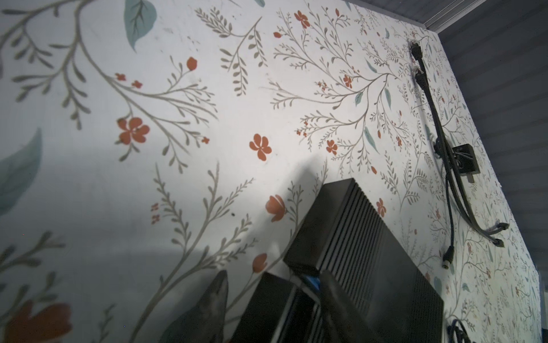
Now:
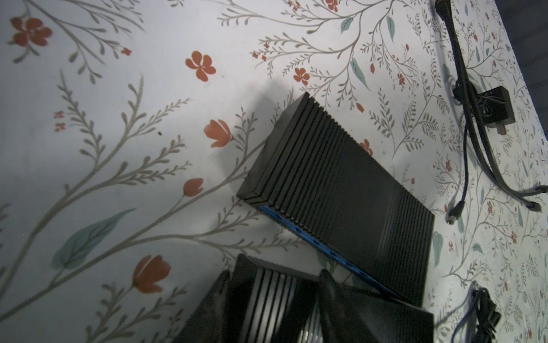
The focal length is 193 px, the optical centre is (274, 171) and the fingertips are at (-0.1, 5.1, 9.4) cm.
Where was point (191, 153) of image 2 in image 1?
[257, 229]
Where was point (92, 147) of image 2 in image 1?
[181, 235]
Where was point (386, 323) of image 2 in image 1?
out of view
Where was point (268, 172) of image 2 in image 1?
[324, 250]
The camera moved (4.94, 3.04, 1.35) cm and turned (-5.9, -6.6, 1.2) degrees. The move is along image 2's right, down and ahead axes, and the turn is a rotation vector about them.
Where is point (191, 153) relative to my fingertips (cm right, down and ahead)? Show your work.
Match in image 1: (257, 229)
Lens distortion: small
Without the rotation = (257, 229) rotated by (5.9, 6.6, -1.2) degrees = (280, 208)
Parallax in x = 280 − 191 = 89 px
Pixels from centre = 280 − 274 = 6 px
Depth = (focal length × move right − pixels from centre × move ahead) / parallax = (193 × 4.94 − 6 × 1.35) / 89 = (953.42 − 8.1) / 89 = 945.32 / 89 = 10.6 cm
Right of the camera = (x − centre x) × depth / focal length = (191 − 274) × 10.6 / 193 = -4.6 cm
Down from the camera = (y − centre y) × depth / focal length = (153 − 171) × 10.6 / 193 = -1.0 cm
Offset = (right, down, depth) − fingertips = (-4.6, -1.0, 10.6) − (-0.1, 5.1, 9.4) = (-4.5, -6.1, 1.2) cm
Would the fingertips close on that exact spot? no
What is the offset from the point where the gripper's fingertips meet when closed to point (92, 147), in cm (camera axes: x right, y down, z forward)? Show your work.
Match in image 1: (181, 235)
Lens distortion: small
Without the rotation = (181, 235) rotated by (5.9, 6.6, -1.2) degrees = (210, 213)
Parallax in x = 210 − 92 = 118 px
Pixels from centre = 210 − 274 = -64 px
Depth = (focal length × move right − pixels from centre × move ahead) / parallax = (193 × 4.94 − (-64) × 1.35) / 118 = (953.42 − (-86.4)) / 118 = 1039.82 / 118 = 8.8 cm
Right of the camera = (x − centre x) × depth / focal length = (92 − 274) × 8.8 / 193 = -8.3 cm
Down from the camera = (y − centre y) × depth / focal length = (147 − 171) × 8.8 / 193 = -1.1 cm
Offset = (right, down, depth) − fingertips = (-8.3, -1.1, 8.8) − (-0.1, 5.1, 9.4) = (-8.2, -6.2, -0.6) cm
Would the fingertips close on that exact spot? no
